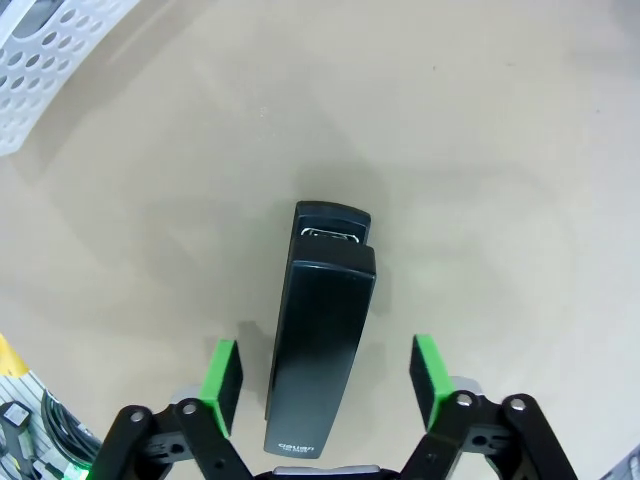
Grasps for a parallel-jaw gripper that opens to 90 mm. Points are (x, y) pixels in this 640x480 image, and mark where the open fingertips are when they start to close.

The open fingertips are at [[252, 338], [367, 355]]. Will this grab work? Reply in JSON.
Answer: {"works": true}

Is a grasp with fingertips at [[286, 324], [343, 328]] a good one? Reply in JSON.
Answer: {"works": false, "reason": "too_narrow"}

